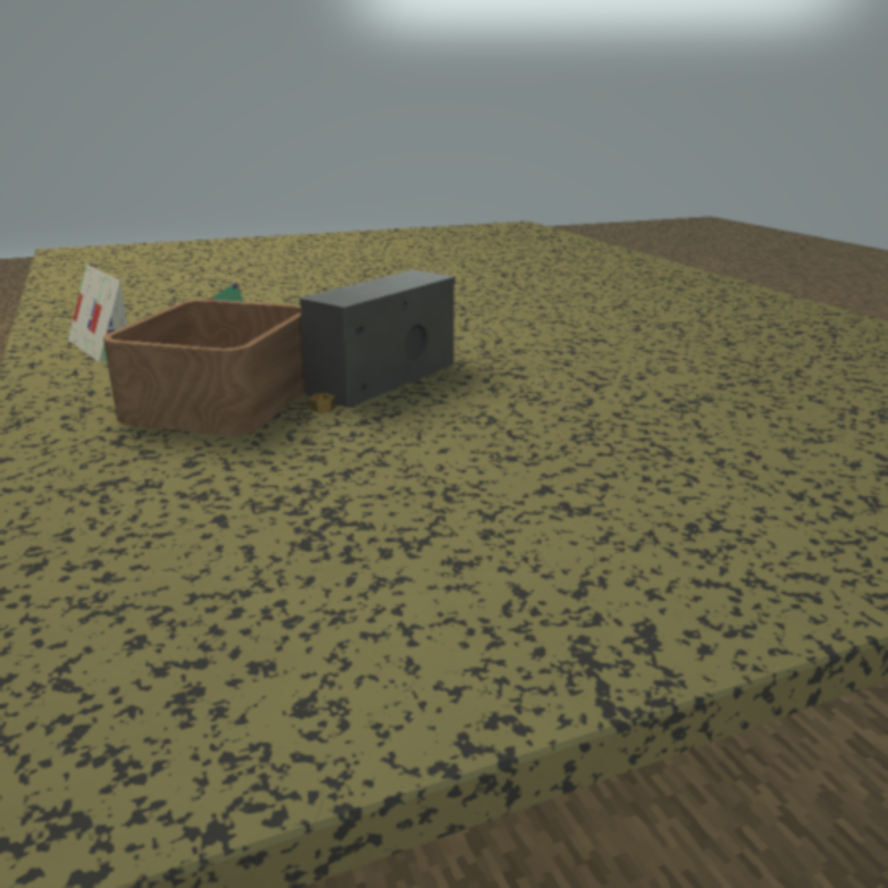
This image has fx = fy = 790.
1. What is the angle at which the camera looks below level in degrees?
24°.
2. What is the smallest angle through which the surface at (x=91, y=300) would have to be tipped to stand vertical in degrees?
23°.
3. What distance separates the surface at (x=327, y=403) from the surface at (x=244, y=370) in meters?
0.08 m.
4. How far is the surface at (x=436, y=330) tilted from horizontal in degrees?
90°.
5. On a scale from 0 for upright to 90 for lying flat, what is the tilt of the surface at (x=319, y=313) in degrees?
0°.
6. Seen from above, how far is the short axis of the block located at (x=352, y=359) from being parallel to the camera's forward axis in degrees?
53°.
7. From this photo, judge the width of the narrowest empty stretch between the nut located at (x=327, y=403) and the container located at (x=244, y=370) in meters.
0.02 m.
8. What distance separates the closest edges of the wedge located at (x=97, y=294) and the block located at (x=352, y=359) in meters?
0.23 m.
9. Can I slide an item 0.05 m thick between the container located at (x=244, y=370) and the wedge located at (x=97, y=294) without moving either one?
Yep.
